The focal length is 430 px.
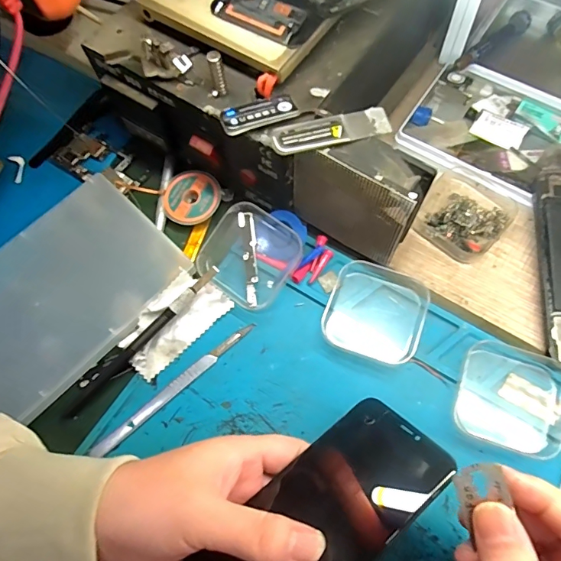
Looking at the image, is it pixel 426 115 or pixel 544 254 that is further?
pixel 426 115

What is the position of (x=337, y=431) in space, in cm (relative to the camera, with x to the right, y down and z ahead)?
(3.3, 8.7, 24.3)

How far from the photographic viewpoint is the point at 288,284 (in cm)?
30.5

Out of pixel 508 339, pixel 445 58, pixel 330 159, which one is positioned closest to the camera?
pixel 330 159

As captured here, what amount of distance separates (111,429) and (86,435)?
1.5 cm

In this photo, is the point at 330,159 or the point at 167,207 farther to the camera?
the point at 167,207

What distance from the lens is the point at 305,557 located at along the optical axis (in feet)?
0.620

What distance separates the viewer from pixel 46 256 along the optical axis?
0.309 meters

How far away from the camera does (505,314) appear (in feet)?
0.982

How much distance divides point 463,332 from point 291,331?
116 millimetres

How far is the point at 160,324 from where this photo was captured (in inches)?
11.59

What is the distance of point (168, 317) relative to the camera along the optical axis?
0.971 feet

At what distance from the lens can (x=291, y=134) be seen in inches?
9.83

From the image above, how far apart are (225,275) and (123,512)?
0.167 m

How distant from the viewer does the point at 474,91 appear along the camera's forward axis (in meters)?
0.373

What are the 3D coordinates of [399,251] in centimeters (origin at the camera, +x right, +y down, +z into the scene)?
(9.0, -2.1, 32.4)

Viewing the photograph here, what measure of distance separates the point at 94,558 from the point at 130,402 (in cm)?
10.8

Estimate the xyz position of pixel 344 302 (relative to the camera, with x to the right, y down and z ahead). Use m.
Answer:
(0.045, 0.016, 0.299)

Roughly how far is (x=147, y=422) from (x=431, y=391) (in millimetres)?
185

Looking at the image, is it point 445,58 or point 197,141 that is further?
point 445,58

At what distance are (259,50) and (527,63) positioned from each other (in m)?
0.280

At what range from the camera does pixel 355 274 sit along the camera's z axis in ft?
0.998

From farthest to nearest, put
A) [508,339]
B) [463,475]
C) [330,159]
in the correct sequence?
[508,339] → [330,159] → [463,475]
